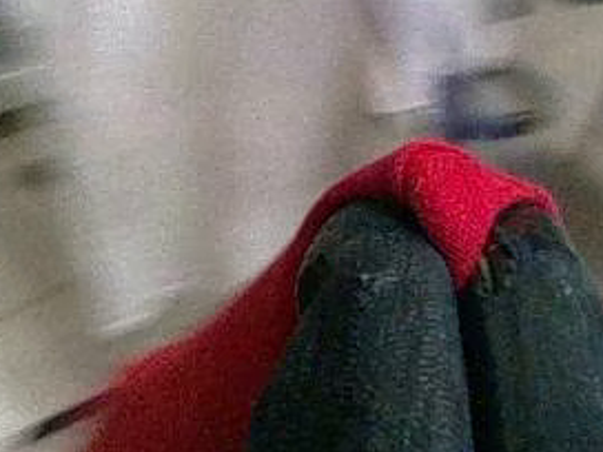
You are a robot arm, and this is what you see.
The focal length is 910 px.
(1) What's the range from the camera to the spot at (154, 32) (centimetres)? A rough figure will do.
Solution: about 65 cm
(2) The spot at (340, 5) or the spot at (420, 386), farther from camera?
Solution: the spot at (340, 5)
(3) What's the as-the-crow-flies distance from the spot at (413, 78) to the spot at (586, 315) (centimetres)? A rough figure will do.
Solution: about 56 cm
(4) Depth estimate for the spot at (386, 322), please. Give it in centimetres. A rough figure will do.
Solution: about 7 cm
